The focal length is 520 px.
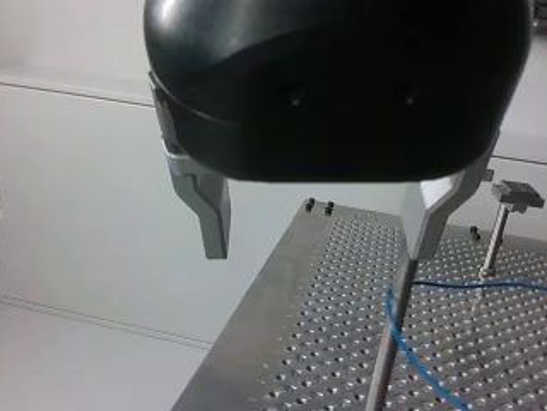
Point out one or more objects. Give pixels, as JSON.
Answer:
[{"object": "upright post", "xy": [387, 343]}]

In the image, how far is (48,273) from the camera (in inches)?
61.50

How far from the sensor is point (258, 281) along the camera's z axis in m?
0.54

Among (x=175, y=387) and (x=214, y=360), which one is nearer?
(x=214, y=360)

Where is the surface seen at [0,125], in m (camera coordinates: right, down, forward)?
(-0.742, -0.216, 1.439)

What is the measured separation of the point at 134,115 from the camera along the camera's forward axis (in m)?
1.33

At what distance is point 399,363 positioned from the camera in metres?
0.42

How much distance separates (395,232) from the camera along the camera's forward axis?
71.9 cm

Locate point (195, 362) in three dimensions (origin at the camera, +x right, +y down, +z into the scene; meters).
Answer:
(-0.219, 0.440, 1.452)

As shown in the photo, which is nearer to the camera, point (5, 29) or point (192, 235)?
point (192, 235)

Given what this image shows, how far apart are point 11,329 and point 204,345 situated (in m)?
0.56

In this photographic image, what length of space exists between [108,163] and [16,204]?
0.34 m

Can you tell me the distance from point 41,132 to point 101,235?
1.037 feet

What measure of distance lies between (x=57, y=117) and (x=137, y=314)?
594mm

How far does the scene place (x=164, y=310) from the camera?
150.5 cm

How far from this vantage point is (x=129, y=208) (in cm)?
142.3

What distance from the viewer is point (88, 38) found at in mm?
1558

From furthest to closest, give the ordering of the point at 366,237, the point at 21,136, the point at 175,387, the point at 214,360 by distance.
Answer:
1. the point at 21,136
2. the point at 175,387
3. the point at 366,237
4. the point at 214,360
